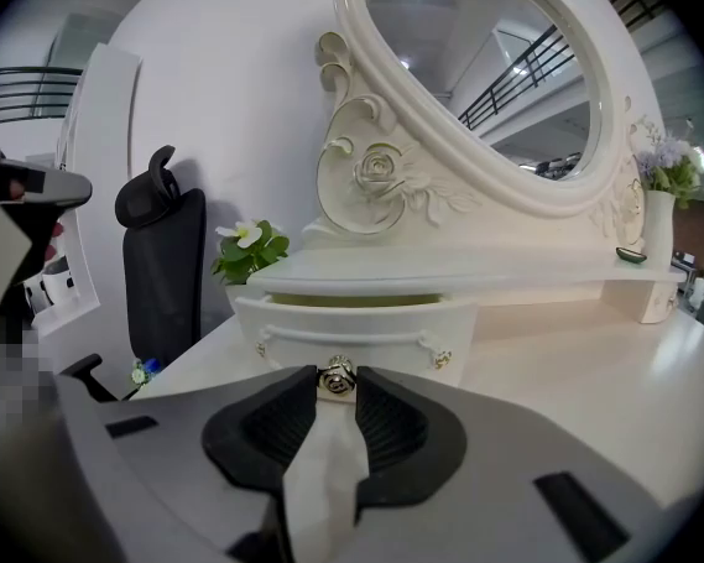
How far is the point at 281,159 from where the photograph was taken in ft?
1.010

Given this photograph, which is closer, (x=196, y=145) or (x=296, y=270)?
(x=296, y=270)

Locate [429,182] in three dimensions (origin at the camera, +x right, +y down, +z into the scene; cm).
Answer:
(9.8, -12.3, 20.9)

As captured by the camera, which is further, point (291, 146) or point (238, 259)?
point (291, 146)

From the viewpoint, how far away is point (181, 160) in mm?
340

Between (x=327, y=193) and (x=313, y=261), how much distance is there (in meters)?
0.104

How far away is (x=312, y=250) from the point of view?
0.845ft

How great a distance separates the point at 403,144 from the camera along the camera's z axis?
0.648ft

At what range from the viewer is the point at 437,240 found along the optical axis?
0.233 meters

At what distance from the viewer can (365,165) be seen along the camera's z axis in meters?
0.199

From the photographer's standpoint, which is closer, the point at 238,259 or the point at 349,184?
the point at 238,259

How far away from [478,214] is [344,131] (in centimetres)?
20.4

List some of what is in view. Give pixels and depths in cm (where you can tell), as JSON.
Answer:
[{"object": "white flower plant", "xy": [249, 246], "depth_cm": 17.7}, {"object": "vase", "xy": [657, 234]}, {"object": "oval mirror", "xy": [488, 68]}]

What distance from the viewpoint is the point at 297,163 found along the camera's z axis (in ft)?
1.007

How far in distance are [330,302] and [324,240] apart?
137 millimetres

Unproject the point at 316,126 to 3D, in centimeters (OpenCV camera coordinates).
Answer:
(-6.1, -28.1, 27.7)

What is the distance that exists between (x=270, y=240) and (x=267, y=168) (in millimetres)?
226

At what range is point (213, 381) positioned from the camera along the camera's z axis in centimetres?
14.5
